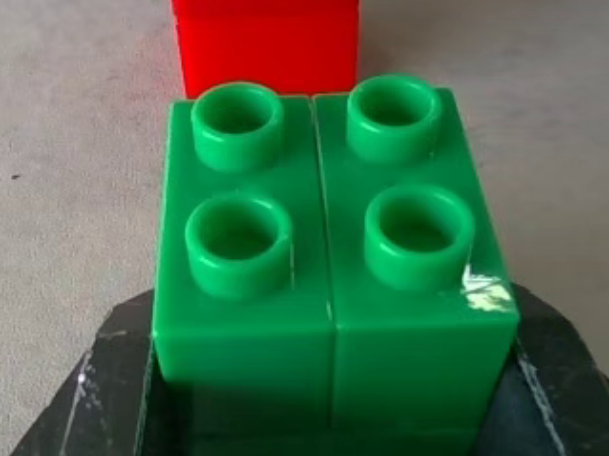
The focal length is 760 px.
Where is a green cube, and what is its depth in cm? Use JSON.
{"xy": [245, 289], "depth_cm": 7.1}
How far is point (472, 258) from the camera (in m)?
0.074
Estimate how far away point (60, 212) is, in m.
0.120
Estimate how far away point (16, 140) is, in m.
0.133
